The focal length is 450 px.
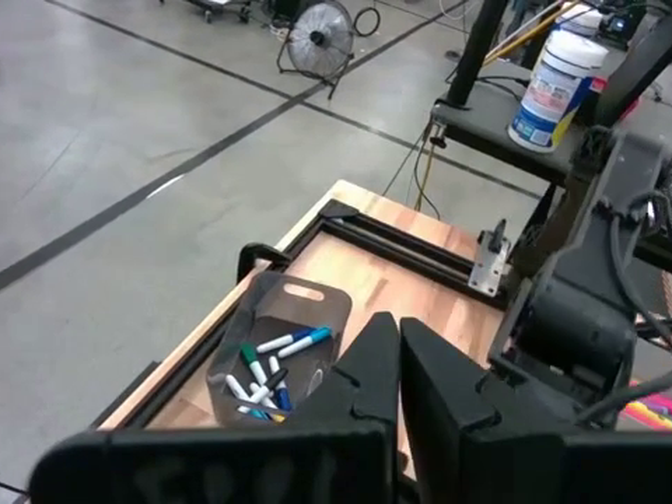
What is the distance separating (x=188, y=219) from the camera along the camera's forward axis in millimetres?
2067

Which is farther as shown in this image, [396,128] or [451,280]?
[396,128]

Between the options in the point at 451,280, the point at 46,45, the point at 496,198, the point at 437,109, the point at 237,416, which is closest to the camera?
the point at 237,416

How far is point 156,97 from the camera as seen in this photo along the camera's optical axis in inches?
111.46

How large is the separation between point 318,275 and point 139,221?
4.944ft

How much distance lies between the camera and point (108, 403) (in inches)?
54.93

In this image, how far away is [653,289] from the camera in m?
2.191

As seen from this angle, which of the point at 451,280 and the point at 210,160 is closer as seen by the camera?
the point at 451,280

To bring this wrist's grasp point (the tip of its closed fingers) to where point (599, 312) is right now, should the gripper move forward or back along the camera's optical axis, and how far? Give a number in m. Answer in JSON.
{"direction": "forward", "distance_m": 0.162}

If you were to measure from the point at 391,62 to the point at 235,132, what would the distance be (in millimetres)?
1983

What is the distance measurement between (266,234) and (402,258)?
1.359 metres

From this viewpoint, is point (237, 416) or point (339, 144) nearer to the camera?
point (237, 416)

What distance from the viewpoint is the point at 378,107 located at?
3319 mm

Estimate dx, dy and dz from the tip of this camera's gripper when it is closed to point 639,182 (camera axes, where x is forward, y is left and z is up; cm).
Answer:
(23.4, -22.3, 7.5)

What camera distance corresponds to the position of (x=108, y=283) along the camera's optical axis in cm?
173.2

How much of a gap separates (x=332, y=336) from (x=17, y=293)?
147.6 centimetres

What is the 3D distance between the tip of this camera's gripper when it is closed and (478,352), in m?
0.631

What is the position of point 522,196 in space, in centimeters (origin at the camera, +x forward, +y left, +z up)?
(276.9, -116.9, 34.5)

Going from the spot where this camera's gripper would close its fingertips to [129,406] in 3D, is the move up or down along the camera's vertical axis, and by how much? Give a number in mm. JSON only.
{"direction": "down", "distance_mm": 154}

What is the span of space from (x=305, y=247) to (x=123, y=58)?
3.007m

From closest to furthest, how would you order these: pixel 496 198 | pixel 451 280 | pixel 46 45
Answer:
pixel 451 280, pixel 496 198, pixel 46 45

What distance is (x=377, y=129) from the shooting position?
120.48 inches

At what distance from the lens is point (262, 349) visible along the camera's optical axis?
61.8cm

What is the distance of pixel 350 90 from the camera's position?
3456 mm

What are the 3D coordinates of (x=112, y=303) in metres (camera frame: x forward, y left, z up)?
(1.669, 0.801, -0.184)

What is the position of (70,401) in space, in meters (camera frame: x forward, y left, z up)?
(1.384, 0.790, -0.446)

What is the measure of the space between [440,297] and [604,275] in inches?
18.72
